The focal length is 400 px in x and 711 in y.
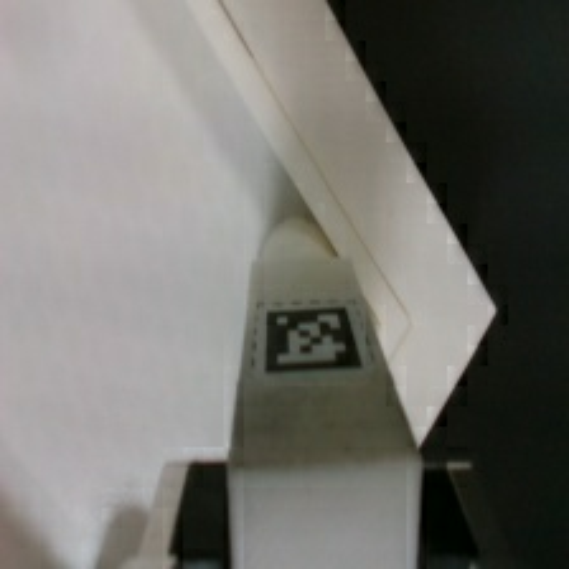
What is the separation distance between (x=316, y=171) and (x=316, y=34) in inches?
0.87

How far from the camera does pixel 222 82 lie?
0.140m

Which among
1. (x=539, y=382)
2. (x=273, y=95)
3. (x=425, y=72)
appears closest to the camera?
(x=273, y=95)

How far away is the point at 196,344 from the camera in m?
0.156

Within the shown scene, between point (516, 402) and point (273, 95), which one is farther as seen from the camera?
point (516, 402)

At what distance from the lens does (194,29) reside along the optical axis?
13.7 cm

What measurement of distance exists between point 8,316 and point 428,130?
0.161 metres

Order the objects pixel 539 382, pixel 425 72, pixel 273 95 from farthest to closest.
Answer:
1. pixel 539 382
2. pixel 425 72
3. pixel 273 95

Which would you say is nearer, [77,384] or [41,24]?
[41,24]

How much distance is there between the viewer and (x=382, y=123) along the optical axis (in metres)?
0.119

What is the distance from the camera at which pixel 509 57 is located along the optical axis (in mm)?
145

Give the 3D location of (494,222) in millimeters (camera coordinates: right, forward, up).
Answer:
(79, 155, 12)

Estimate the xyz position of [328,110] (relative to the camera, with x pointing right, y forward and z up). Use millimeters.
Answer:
(12, 118, 28)

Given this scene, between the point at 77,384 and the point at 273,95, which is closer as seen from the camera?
the point at 273,95

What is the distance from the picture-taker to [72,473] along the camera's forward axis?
16.2 centimetres

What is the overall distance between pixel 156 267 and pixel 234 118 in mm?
43

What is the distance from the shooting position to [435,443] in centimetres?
16.9

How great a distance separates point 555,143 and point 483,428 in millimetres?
69

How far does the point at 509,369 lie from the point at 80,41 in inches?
6.95

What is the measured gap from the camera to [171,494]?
0.076 metres

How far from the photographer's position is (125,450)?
16.1cm

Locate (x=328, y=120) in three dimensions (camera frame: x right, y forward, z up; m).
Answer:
(0.012, 0.119, 0.027)
